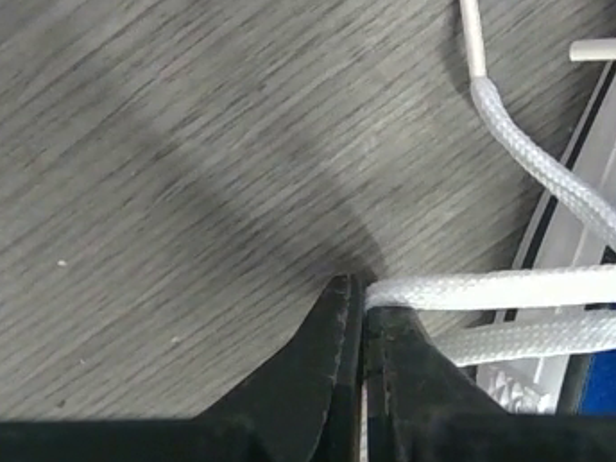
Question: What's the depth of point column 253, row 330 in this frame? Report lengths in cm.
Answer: Depth: 15.5 cm.

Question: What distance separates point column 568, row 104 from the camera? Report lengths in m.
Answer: Estimated at 0.143 m.

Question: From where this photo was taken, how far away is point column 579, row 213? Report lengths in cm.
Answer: I'd say 12.6 cm.

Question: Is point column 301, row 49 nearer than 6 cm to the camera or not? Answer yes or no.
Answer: no

